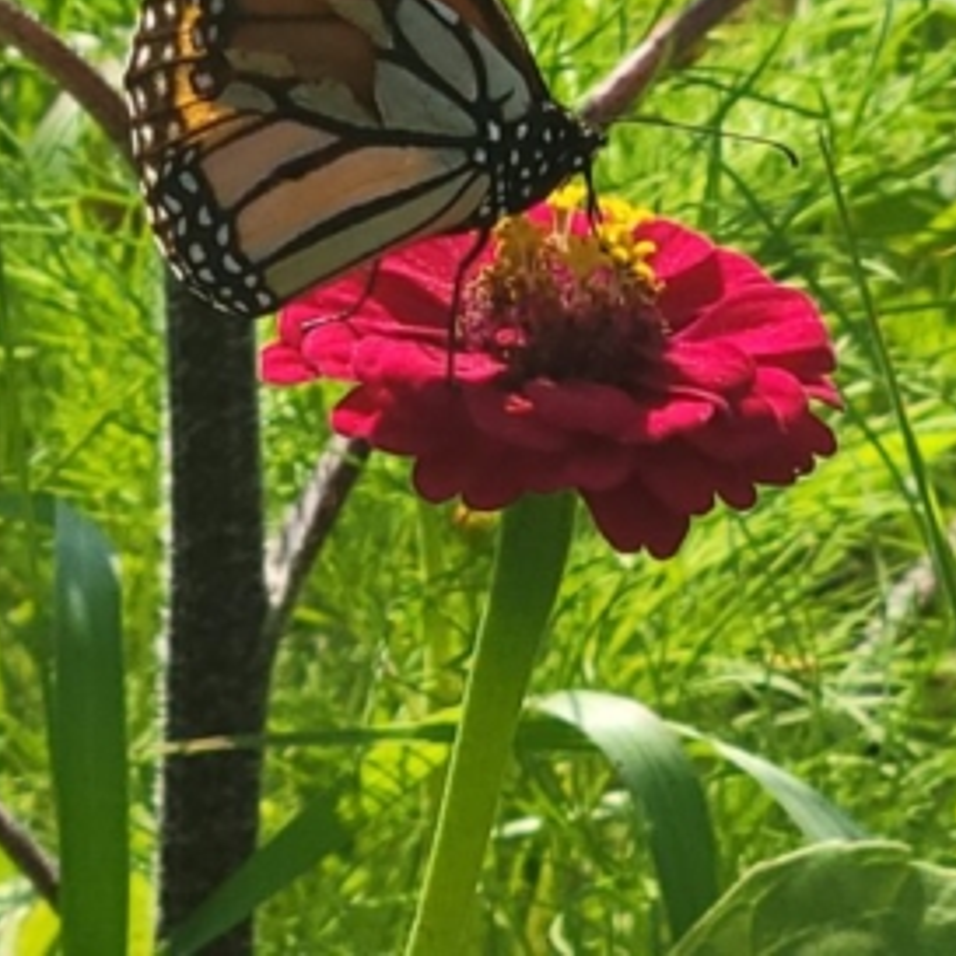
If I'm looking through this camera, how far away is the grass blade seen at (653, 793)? 39.0 cm
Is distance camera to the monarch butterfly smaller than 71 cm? yes
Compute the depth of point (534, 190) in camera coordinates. 39.6 cm
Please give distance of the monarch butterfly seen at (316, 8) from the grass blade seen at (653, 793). 7.4 cm
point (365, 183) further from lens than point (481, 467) yes
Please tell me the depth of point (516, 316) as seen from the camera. 36.0 cm
